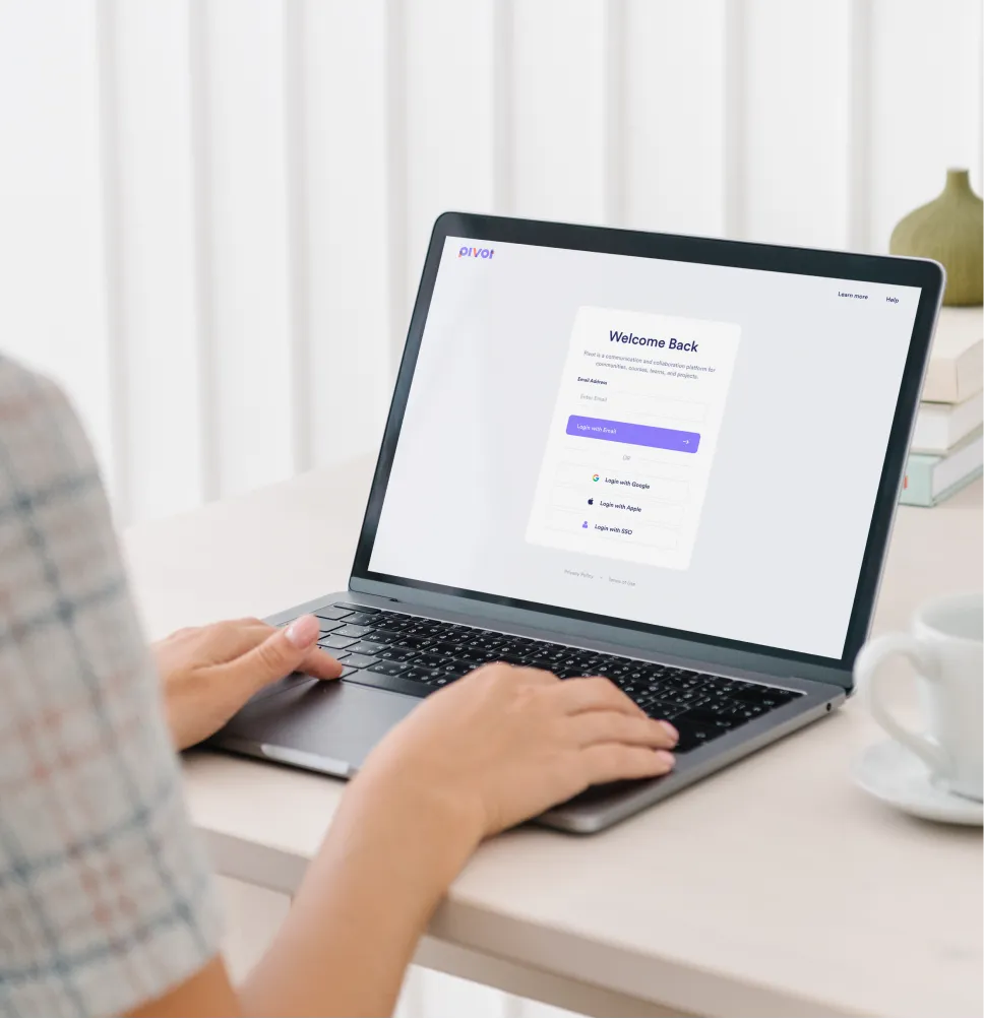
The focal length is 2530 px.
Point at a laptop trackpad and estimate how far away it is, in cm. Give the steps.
Pixel: (317, 724)
Edges: (218, 735), (419, 702)
Span in pixels = √((419 - 218)² + (735 - 702)²) = 204 px
Real span ≈ 8.9 cm
Distance from the camera = focal length · real span / span in pixels = 2530 · 8.9 / 204 = 110.4 cm
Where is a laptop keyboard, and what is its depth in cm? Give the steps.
Pixel: (473, 647)
Edges: (322, 631), (799, 696)
Span in pixels = √((799 - 322)² + (696 - 631)²) = 481 px
Real span ≈ 22.3 cm
Distance from the camera = focal length · real span / span in pixels = 2530 · 22.3 / 481 = 117.3 cm
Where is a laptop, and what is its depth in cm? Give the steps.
Pixel: (624, 492)
Edges: (222, 747), (940, 283)
Span in pixels = √((940 - 222)² + (747 - 283)²) = 855 px
Real span ≈ 41.4 cm
Distance from the camera = focal length · real span / span in pixels = 2530 · 41.4 / 855 = 122.5 cm
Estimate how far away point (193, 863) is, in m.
0.85
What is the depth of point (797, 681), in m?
1.16
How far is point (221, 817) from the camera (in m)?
1.04
